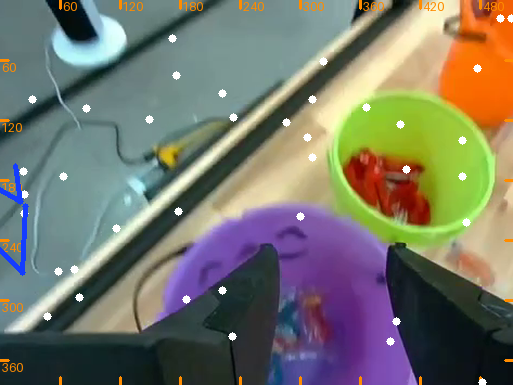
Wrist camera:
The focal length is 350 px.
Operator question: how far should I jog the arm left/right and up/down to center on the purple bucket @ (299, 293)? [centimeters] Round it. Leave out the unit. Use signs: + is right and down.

(-1, 15)

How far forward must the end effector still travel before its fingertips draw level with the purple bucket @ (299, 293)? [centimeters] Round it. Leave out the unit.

20

